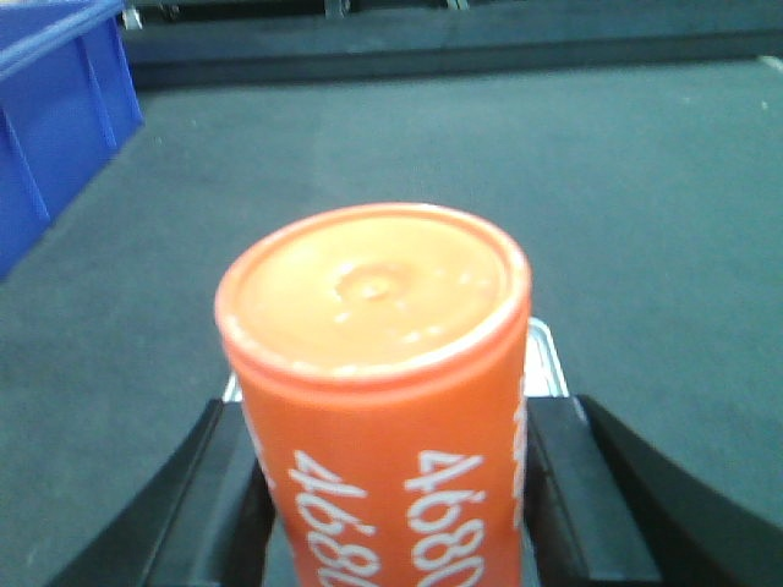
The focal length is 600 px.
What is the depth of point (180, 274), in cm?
56.3
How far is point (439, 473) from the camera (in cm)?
7.7
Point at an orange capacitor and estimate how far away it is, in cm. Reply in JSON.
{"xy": [381, 405], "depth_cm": 7.0}
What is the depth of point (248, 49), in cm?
99.1
